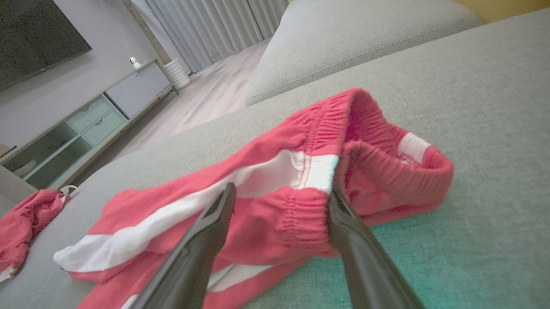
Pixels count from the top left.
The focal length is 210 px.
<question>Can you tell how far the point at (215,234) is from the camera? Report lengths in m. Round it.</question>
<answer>0.08 m</answer>
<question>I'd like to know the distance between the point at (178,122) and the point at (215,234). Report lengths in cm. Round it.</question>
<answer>207 cm</answer>
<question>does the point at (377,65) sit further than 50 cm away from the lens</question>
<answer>no</answer>
